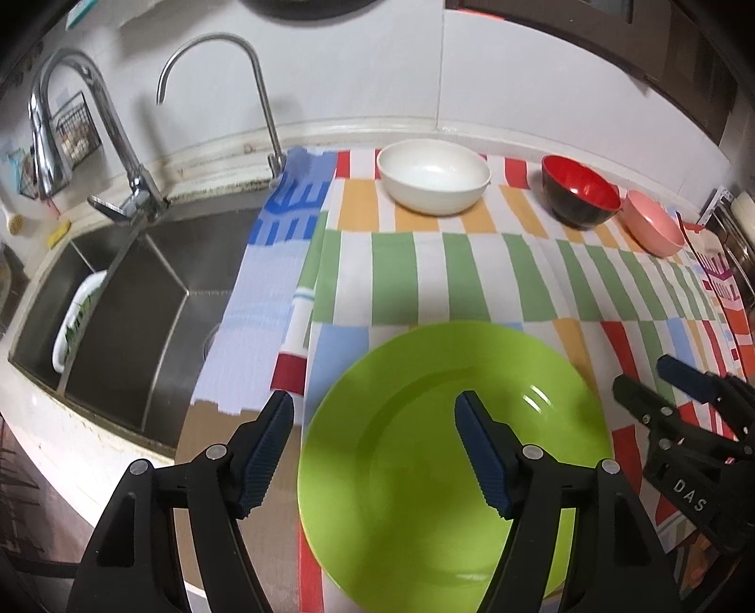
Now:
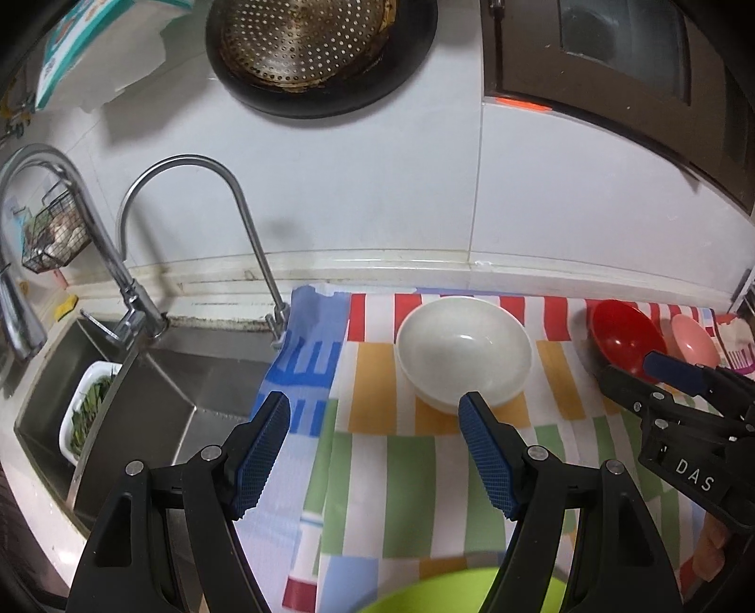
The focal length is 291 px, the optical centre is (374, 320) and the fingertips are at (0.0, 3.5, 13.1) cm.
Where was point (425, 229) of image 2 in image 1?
[400, 100]
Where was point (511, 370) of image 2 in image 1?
[475, 185]
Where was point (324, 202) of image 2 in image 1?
[317, 81]
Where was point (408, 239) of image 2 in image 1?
[387, 108]
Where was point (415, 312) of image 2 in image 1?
[392, 146]
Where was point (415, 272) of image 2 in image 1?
[392, 134]
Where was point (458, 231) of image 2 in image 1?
[428, 102]
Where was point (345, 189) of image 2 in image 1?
[335, 71]
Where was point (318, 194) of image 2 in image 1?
[312, 76]
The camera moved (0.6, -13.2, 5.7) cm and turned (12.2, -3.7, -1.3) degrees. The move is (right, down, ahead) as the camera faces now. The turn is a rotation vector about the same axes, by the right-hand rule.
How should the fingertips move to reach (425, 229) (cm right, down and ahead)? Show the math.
Same point in image 1: (400, 100)
Lens distortion: too large to triangulate
Depth ≈ 32.8 cm
Right of the camera ≈ 6.1 cm
Down from the camera ≈ -10.8 cm
Offset = (right, down, depth) − fingertips = (6.1, -10.8, 32.8) − (0.0, 3.5, 13.1) = (6.1, -14.3, 19.7) cm
Between the fingers? no
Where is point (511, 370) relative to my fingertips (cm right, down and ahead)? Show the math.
Same point in image 1: (475, 185)
Lens distortion: too large to triangulate
Depth ≈ 25.0 cm
Right of the camera ≈ 13.0 cm
Down from the camera ≈ 4.7 cm
Offset = (right, down, depth) − fingertips = (13.0, 4.7, 25.0) − (0.0, 3.5, 13.1) = (13.0, 1.2, 11.9) cm
Between the fingers? no
